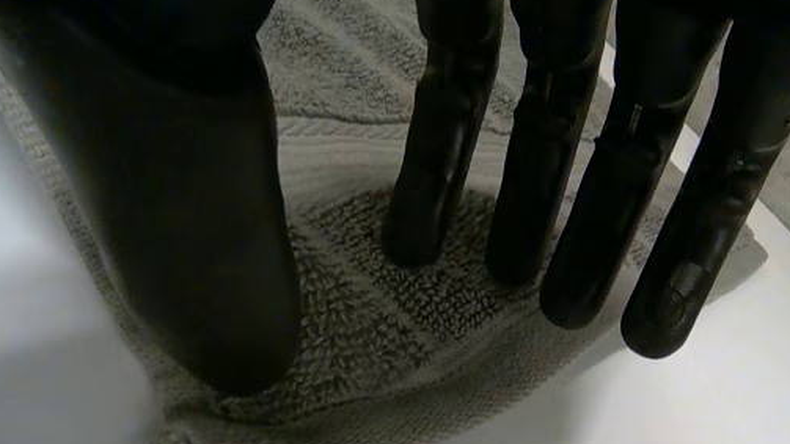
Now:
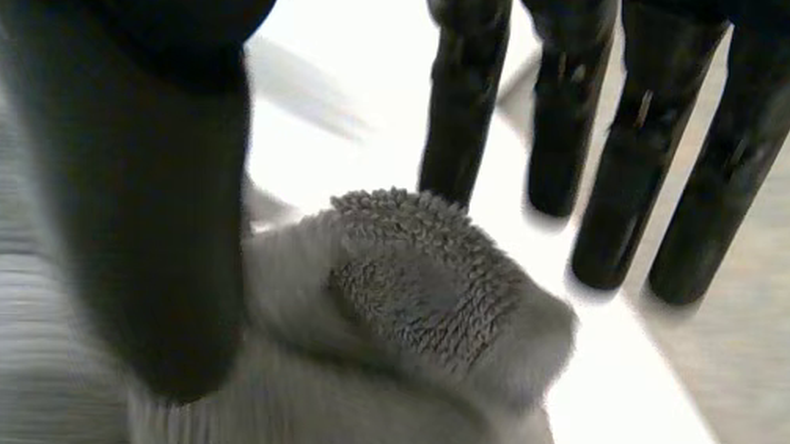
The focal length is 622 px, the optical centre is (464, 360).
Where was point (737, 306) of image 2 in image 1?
out of view
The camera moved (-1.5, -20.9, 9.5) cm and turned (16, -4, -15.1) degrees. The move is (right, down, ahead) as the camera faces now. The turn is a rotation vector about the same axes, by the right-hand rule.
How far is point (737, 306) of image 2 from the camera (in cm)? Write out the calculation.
Same point in image 1: out of view, so can't triangulate
Depth ≈ 60.6 cm
